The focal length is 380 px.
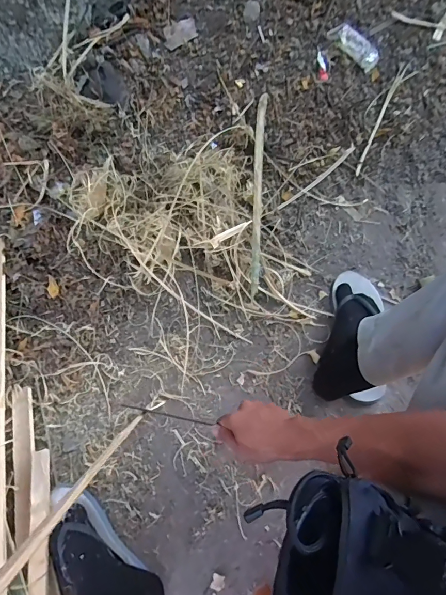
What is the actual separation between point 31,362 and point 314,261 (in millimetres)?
608

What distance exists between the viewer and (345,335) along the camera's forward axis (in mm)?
712

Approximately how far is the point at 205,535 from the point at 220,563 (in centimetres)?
4.8

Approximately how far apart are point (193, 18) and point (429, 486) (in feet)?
3.18

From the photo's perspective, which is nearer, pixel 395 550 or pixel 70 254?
pixel 395 550

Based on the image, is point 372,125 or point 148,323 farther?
point 372,125

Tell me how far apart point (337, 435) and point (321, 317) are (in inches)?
14.19

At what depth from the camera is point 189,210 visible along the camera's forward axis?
0.75m

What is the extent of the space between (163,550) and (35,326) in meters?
0.47

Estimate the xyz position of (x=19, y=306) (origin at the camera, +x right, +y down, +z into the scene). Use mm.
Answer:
(-388, 16, 716)

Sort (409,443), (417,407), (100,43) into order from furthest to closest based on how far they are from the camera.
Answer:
1. (100,43)
2. (417,407)
3. (409,443)

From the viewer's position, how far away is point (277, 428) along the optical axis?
50.1 cm

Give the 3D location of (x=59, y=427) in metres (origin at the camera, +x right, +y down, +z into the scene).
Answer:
(-0.307, 0.245, 0.705)

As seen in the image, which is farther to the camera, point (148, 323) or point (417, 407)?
point (148, 323)

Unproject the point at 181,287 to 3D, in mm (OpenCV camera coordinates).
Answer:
(-84, -19, 761)

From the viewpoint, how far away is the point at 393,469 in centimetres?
40.2

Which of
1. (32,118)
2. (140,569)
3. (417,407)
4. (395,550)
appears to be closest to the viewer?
(395,550)

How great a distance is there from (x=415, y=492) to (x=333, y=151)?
0.71 m

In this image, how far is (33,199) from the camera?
0.72 m

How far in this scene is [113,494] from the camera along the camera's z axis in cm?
67.8

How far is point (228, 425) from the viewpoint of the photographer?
1.788 feet

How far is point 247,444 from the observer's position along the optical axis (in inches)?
20.19

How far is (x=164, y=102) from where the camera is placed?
2.636 feet
